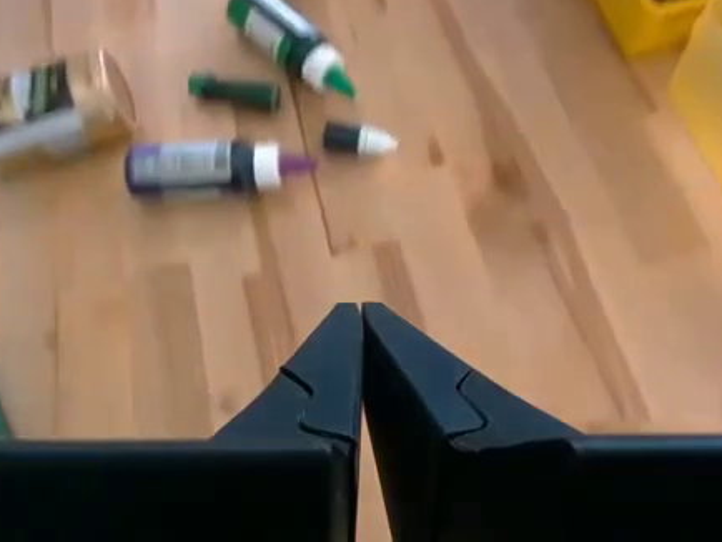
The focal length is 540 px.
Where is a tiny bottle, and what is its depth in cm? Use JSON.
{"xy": [263, 17], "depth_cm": 37.2}
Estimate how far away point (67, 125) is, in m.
0.341
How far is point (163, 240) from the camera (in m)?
0.349
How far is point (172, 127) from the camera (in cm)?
38.3
